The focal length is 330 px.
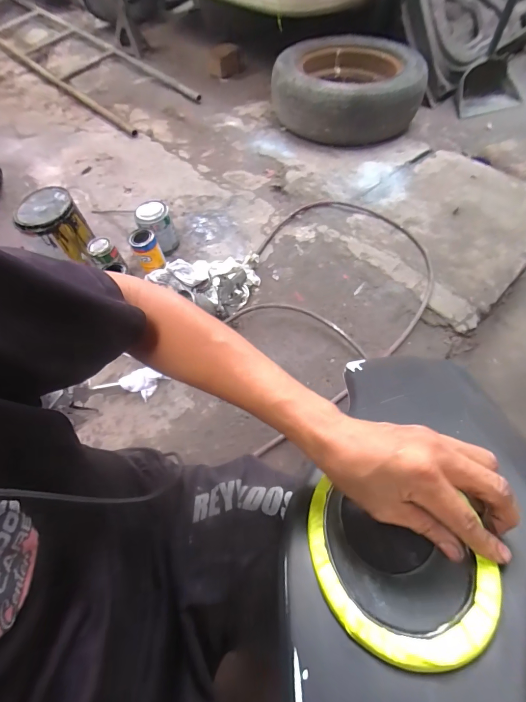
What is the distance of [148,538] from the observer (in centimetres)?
31.5

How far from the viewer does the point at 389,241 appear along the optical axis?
1010 millimetres

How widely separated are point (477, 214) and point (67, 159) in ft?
5.094

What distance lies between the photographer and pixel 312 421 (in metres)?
0.293

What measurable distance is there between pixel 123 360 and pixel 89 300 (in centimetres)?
66.1

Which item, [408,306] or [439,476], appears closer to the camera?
[439,476]

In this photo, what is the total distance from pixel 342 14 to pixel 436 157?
2.562 feet

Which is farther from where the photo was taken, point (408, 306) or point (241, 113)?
point (241, 113)

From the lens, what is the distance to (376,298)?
3.058 feet

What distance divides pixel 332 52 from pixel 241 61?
1.680ft

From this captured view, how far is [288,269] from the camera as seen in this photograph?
3.236 ft

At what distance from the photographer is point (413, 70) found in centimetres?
118.5

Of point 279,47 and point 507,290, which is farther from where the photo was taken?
point 279,47

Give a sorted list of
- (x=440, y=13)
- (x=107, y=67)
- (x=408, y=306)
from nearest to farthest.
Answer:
(x=408, y=306)
(x=440, y=13)
(x=107, y=67)

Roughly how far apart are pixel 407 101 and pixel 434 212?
1.556 ft

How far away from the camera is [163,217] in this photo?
94.4cm

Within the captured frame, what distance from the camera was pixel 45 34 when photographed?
6.379ft

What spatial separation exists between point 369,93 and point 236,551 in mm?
1415

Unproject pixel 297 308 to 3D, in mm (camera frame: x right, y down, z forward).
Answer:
(91, -113, 891)

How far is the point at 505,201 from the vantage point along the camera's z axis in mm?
1084

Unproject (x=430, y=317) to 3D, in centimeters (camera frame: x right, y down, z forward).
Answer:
(44.6, -8.9, 88.9)

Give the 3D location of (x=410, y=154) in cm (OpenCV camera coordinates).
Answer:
(54.8, -72.8, 123.8)

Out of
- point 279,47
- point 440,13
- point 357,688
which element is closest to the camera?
point 357,688
